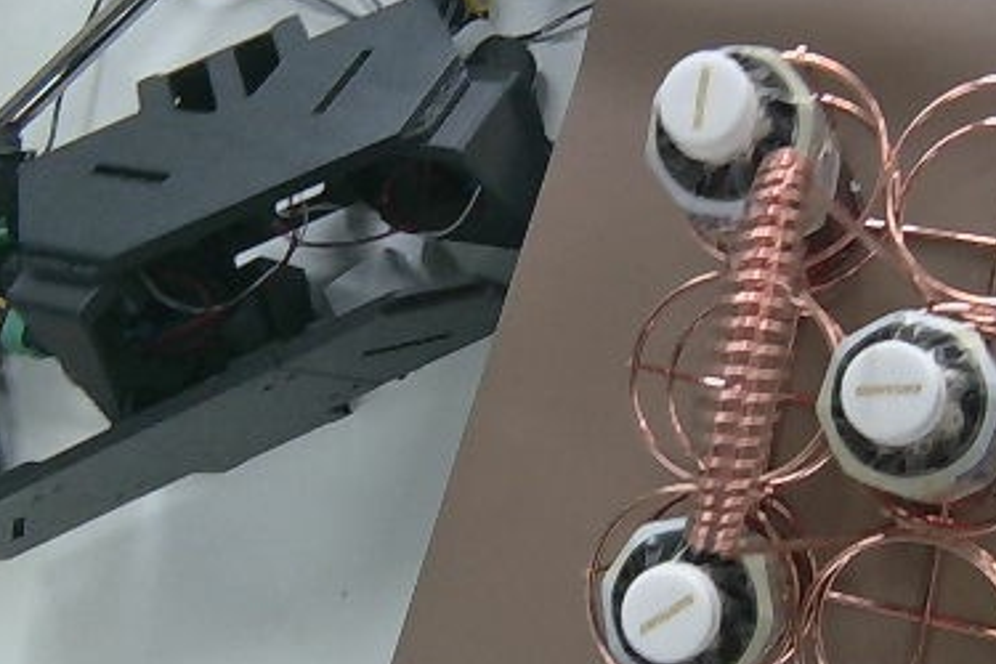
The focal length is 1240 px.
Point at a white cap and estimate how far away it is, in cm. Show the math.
Location: (673, 604)
Edge pixels: (671, 564), (671, 662)
Span in the image = 662 - 564 = 98 px
True span ≈ 3.6 cm
Distance from the camera = focal length · true span / span in the image = 1240 · 3.6 / 98 = 45.6 cm
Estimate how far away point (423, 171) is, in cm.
68.6
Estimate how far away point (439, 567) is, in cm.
65.4
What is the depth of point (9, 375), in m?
0.87
